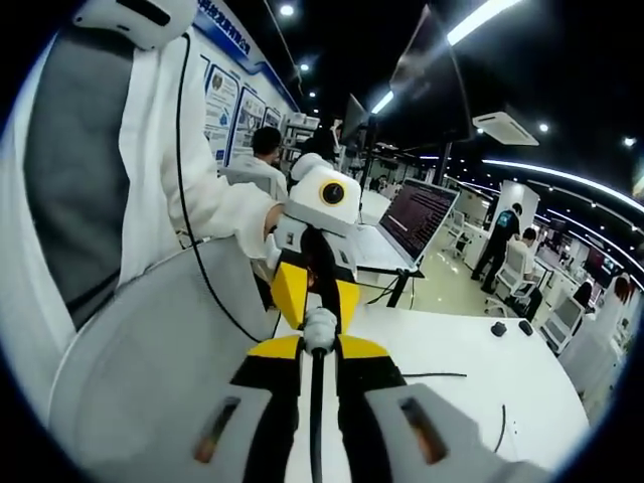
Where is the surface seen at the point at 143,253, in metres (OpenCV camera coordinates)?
(-0.202, 0.012, 0.178)

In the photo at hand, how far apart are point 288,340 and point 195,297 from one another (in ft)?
0.724

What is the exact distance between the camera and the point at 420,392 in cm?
5.3

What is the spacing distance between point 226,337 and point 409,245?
1.771 feet

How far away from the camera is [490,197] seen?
452.0 centimetres

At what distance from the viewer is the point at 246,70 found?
190.4 centimetres

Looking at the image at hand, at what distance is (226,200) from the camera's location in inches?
12.12

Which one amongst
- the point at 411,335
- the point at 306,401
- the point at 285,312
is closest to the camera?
the point at 285,312

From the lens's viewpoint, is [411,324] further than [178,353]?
Yes

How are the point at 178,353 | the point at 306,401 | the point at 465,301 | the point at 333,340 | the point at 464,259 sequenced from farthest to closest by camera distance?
the point at 464,259 → the point at 465,301 → the point at 306,401 → the point at 178,353 → the point at 333,340

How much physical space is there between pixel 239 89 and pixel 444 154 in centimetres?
255.5

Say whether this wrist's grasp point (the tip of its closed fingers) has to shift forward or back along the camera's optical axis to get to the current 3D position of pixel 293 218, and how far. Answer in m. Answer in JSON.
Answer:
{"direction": "forward", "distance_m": 0.102}

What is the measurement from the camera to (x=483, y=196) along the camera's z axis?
4.650 meters

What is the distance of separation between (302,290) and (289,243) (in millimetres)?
54

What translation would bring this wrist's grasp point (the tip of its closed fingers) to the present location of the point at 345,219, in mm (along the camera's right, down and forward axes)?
(22, -86, 103)

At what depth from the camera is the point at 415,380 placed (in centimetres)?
36.4

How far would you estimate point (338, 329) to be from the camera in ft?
0.437

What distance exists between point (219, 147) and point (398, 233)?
226.1cm

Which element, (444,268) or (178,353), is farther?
(444,268)

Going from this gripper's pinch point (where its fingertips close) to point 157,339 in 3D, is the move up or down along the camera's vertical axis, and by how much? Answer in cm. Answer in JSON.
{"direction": "down", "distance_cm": 5.3}

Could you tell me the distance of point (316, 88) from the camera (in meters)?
3.689

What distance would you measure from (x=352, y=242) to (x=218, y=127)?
217.5 centimetres

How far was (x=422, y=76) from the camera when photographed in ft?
1.375

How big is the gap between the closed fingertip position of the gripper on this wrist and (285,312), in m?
0.035

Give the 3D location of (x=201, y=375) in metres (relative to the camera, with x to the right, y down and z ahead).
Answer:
(-0.174, 0.193, 0.227)

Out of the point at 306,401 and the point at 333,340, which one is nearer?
the point at 333,340

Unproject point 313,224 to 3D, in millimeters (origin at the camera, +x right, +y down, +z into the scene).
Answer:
(-9, -19, 229)
